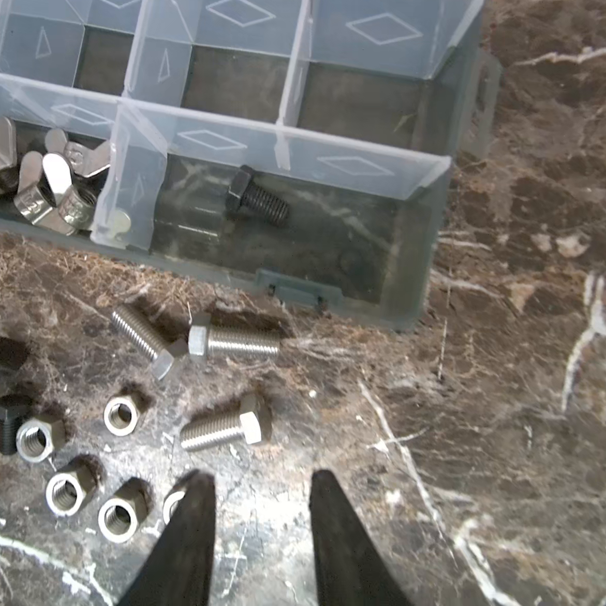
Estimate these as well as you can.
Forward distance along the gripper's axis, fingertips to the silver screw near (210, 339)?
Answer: 3.8 inches
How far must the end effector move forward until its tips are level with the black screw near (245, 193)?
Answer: 5.0 inches
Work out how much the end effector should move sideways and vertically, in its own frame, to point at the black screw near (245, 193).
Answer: 0.4 inches to the left / 1.9 inches up
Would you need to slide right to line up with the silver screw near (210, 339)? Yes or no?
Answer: no
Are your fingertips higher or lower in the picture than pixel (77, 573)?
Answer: higher
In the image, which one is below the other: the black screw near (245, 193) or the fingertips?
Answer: the fingertips
